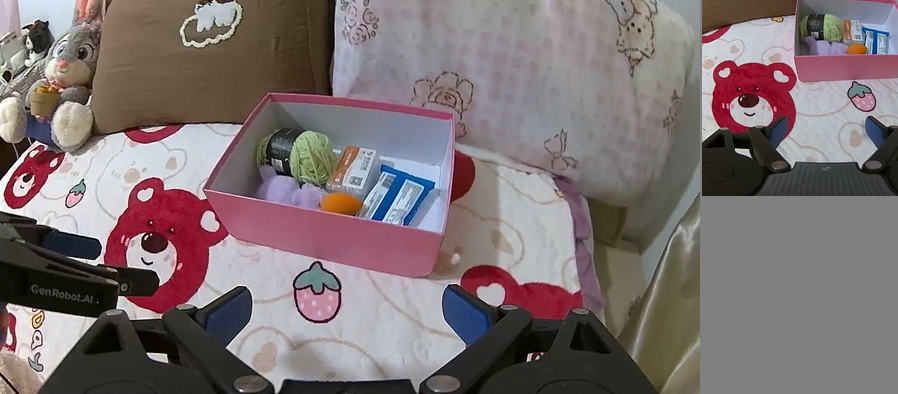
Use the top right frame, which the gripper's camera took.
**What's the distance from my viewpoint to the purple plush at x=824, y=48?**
About 369 mm.

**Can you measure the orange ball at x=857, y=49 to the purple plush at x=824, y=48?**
About 84 mm.

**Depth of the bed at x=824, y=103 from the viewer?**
About 369 mm.

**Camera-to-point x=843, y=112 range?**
About 354 mm.

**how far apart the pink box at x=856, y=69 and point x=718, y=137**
About 311 mm.

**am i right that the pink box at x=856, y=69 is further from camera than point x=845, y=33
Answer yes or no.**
No.

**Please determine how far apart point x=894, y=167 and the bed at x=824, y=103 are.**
About 316 mm.

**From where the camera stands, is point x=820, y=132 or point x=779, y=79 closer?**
Point x=820, y=132.

